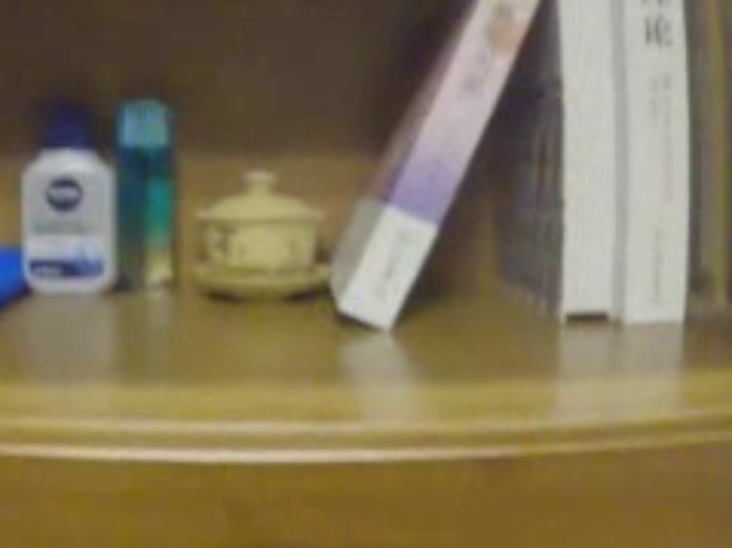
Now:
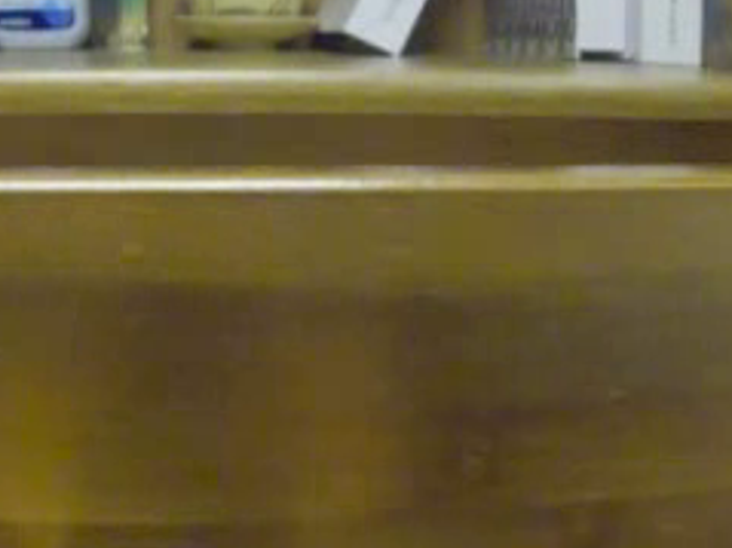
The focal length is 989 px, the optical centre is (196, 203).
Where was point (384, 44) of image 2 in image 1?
[378, 320]
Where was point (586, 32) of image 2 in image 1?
[574, 295]
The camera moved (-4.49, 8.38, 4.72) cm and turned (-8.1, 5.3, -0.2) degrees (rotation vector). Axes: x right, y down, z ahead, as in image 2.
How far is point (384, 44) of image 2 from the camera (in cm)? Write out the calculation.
Match in image 1: (378, 320)
Lens distortion: too large to triangulate
Estimated depth ≈ 46.3 cm
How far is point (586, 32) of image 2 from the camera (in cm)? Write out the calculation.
Match in image 1: (574, 295)
Lens distortion: too large to triangulate
Estimated depth ≈ 46.4 cm
